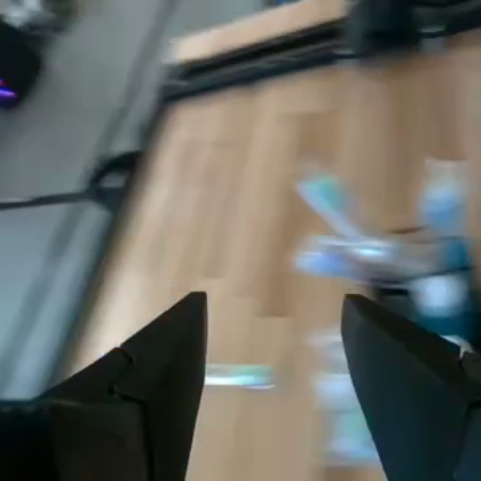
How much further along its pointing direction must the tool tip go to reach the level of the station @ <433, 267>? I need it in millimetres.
161

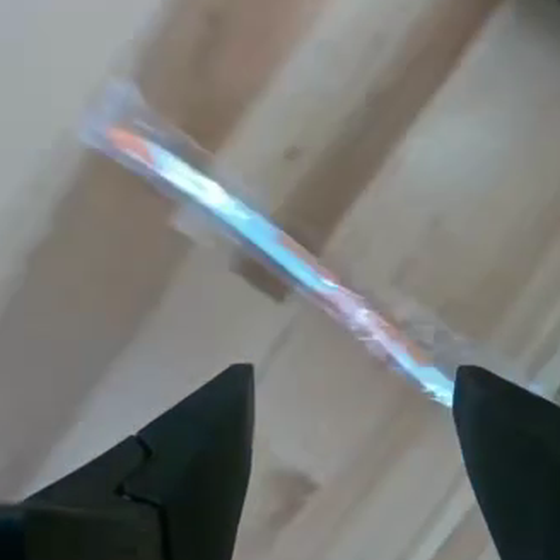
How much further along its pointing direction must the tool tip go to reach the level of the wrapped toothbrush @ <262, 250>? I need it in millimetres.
71

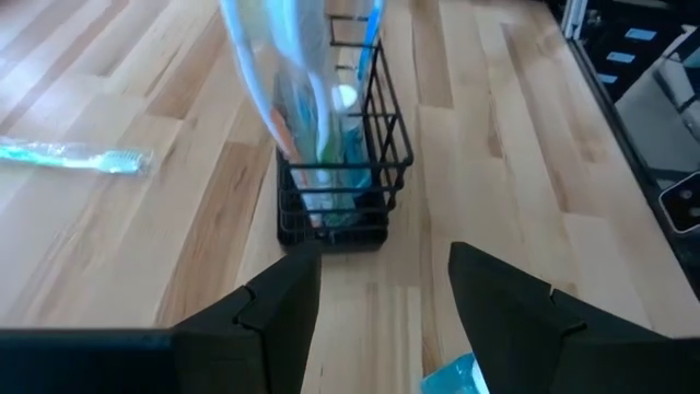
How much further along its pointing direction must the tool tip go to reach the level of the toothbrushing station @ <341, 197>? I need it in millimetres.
117

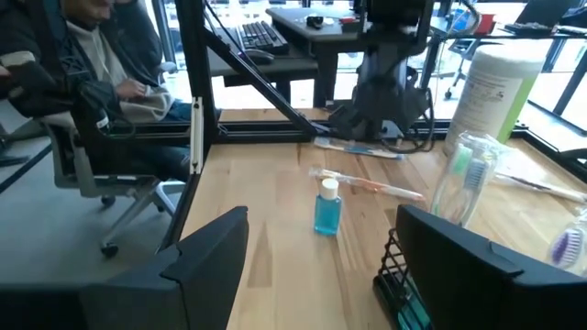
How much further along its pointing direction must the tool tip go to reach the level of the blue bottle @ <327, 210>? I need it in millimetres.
266

